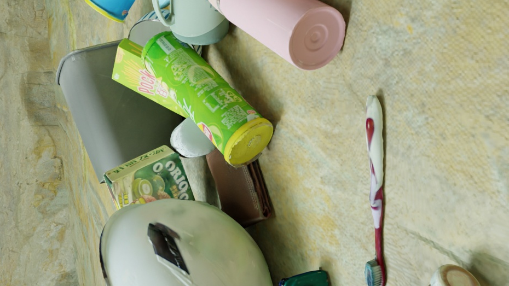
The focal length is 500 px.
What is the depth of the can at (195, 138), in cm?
75.5
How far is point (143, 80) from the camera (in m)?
0.779
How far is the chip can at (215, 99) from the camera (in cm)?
66.8
